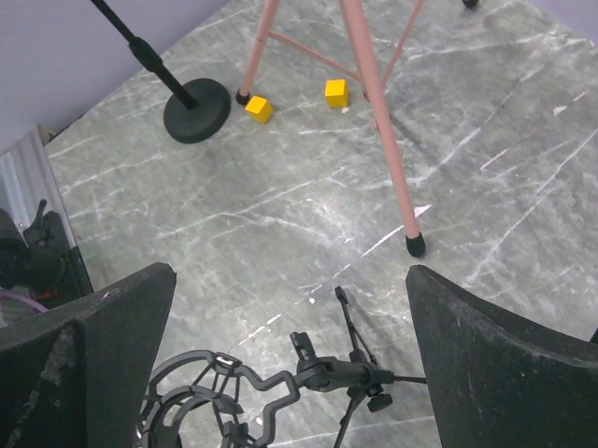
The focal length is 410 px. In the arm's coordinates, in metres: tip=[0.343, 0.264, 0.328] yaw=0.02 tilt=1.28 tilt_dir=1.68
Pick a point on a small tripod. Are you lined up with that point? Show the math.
Small tripod: at (327, 373)
Where the gripper would land, going straight down: (387, 349)
Error right in the picture ≈ -0.017 m
Error up in the picture ≈ -0.031 m
Picture right, in the arm's axes = (cos(yaw), sin(yaw)) = (cos(0.02), sin(0.02)) = (1.000, 0.020)
Picture up, in the arm's axes = (-sin(yaw), cos(yaw)) = (-0.020, 1.000)
Move = error right * picture right + error up * picture up = -0.017 * (1.000, 0.020) + (-0.031) * (-0.020, 1.000) = (-0.016, -0.031) m
Goal = tip + move = (0.343, 0.264) + (-0.016, -0.031) = (0.327, 0.233) m
Distance to move = sqrt((-0.016)^2 + (-0.031)^2) = 0.035 m
Lined up (within 0.02 m)? 0.035 >= 0.02, so no
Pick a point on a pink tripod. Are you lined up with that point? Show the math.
Pink tripod: at (366, 74)
Where the gripper would land, going straight down: (387, 349)
Error right in the picture ≈ 0.019 m (as if seen from straight overhead; perspective puts the point's pixel left of the landing spot)
Error up in the picture ≈ 0.210 m
Picture right, in the arm's axes = (cos(yaw), sin(yaw)) = (cos(0.02), sin(0.02)) = (1.000, 0.020)
Picture up, in the arm's axes = (-sin(yaw), cos(yaw)) = (-0.020, 1.000)
Move = error right * picture right + error up * picture up = 0.019 * (1.000, 0.020) + 0.210 * (-0.020, 1.000) = (0.015, 0.210) m
Goal = tip + move = (0.343, 0.264) + (0.015, 0.210) = (0.358, 0.474) m
Distance to move = sqrt(0.015^2 + 0.210^2) = 0.211 m
Lined up (within 0.02 m)? 0.211 >= 0.02, so no
